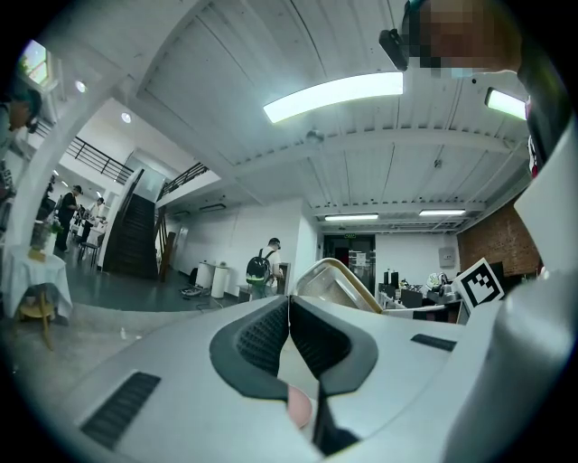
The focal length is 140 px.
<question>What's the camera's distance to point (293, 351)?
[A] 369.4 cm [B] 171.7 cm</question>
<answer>[B]</answer>
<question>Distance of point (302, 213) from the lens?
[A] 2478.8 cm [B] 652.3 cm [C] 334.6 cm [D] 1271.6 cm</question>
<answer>[C]</answer>
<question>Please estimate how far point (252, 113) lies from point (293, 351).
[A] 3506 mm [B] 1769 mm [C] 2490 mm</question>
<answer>[A]</answer>
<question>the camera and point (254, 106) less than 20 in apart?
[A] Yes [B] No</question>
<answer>[B]</answer>
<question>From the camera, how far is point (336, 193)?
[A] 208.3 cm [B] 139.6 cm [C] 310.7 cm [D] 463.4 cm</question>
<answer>[C]</answer>
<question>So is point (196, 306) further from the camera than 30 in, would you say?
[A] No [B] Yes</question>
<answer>[B]</answer>
